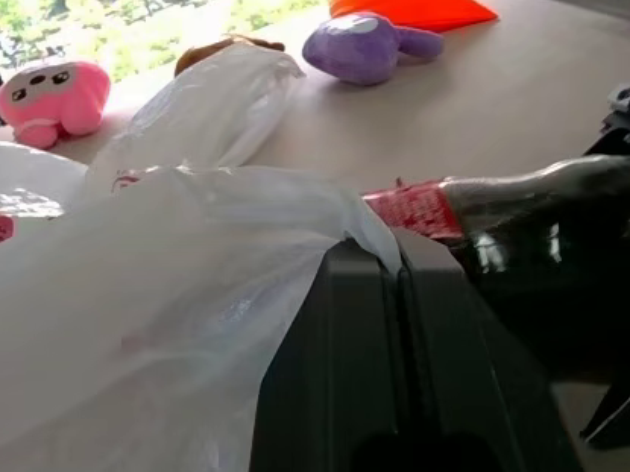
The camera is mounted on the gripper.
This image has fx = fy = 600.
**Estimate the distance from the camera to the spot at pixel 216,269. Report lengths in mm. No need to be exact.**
112 millimetres

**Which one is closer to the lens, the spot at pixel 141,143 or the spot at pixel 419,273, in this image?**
The spot at pixel 419,273

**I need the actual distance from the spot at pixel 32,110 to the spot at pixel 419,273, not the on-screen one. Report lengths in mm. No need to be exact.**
591 millimetres

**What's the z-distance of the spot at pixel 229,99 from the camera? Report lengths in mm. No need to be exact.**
421 millimetres

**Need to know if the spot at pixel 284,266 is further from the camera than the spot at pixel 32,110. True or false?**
False

